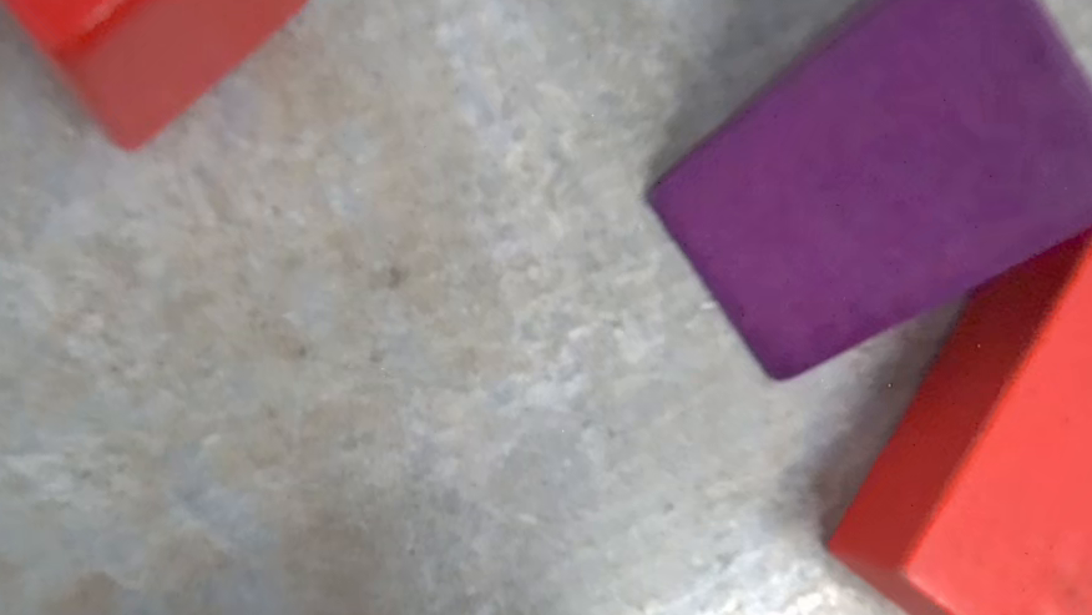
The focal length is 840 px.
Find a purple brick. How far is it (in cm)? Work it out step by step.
Position in the image: (930, 151)
Edge pixels: (811, 50), (972, 291)
Size in pixels = √((972 - 811)² + (291 - 50)²) = 290 px
True size ≈ 3.0 cm
Depth = focal length × true size / size in pixels = 840 × 3.0 / 290 = 8.7 cm
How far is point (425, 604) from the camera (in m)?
0.101
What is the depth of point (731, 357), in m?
0.106
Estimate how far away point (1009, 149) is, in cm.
8.4
